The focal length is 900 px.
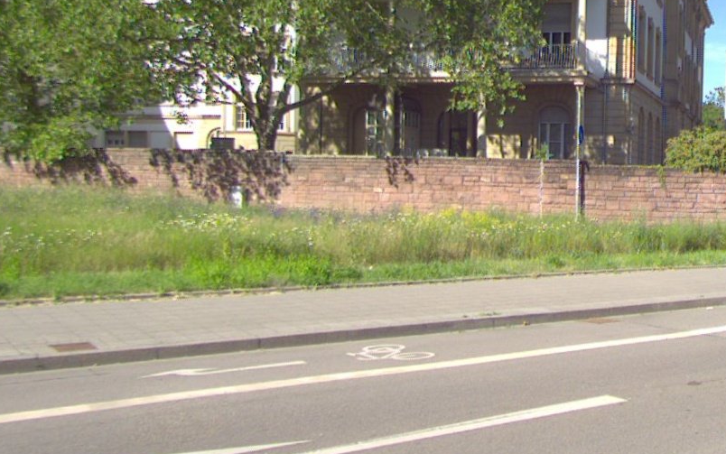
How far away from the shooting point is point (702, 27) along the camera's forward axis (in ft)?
226

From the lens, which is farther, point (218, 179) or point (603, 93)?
point (603, 93)

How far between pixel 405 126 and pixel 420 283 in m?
28.5

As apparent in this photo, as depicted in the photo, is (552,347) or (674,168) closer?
(552,347)

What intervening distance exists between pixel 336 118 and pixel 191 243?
3184 cm

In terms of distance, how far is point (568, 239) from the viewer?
17931 mm

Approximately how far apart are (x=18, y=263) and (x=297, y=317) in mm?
4384

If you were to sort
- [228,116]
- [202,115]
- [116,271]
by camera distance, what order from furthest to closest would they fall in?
[202,115]
[228,116]
[116,271]

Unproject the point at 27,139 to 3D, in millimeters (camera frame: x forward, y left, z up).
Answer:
(35618, 11870, 3104)

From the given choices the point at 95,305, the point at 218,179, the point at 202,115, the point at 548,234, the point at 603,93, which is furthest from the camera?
the point at 202,115

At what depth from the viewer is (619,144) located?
129 feet

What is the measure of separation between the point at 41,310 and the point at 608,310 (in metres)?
6.87

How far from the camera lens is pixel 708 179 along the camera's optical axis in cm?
2694

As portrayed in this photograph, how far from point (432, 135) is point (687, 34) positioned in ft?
70.9

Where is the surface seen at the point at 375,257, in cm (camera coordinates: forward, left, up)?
(1554, -25, -50)

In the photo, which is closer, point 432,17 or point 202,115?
point 432,17

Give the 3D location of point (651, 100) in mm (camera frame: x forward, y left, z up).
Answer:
(44087, -14724, 6256)

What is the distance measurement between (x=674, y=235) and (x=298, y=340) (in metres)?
12.0

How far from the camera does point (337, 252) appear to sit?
49.9 feet

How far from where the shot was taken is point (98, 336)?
943cm

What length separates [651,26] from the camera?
44944 millimetres

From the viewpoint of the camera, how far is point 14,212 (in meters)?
16.7

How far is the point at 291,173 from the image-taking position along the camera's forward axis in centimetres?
3184
